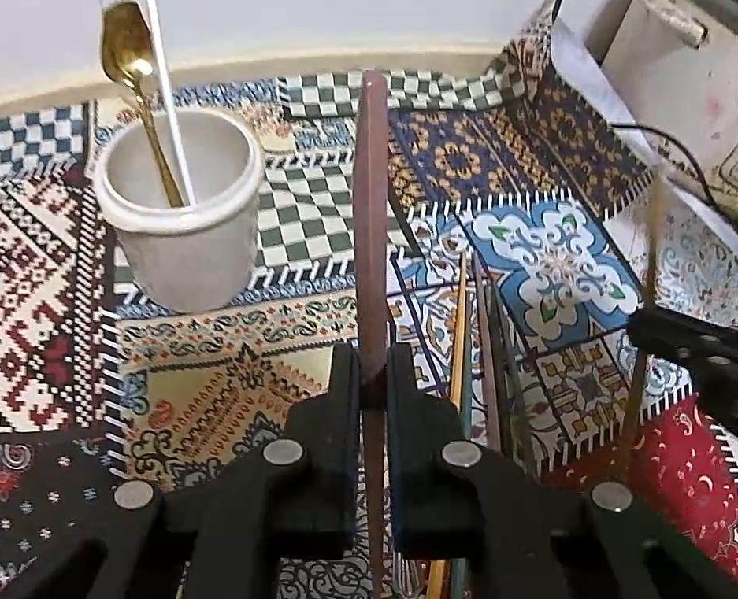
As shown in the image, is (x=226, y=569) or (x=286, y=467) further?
(x=286, y=467)

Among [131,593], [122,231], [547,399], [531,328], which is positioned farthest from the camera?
[531,328]

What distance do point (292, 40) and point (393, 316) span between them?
26.7 centimetres

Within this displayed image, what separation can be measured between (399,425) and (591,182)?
396 millimetres

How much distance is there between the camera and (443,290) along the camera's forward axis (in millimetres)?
324

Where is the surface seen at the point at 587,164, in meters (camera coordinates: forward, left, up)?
(0.400, -0.202, 0.119)

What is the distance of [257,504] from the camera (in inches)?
2.76

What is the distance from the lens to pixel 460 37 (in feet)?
1.443

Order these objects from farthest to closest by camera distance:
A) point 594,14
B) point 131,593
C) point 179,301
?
point 594,14
point 179,301
point 131,593

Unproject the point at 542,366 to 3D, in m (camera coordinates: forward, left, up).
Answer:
(0.305, -0.114, -0.046)

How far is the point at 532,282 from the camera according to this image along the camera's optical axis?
1.115 feet

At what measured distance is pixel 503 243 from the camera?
1.169 ft

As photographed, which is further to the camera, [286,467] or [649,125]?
[649,125]

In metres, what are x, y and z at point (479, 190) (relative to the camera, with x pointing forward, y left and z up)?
(0.388, -0.092, 0.090)

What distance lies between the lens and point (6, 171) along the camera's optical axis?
0.312 metres

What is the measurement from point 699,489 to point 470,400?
0.190 meters

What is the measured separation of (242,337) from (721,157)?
1.502 feet

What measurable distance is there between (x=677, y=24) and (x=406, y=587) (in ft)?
1.528

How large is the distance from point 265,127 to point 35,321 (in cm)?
24.3

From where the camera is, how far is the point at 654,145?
41.1cm

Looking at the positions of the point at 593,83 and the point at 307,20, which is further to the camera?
the point at 593,83

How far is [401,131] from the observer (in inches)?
16.24

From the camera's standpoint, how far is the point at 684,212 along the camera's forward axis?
1.058ft
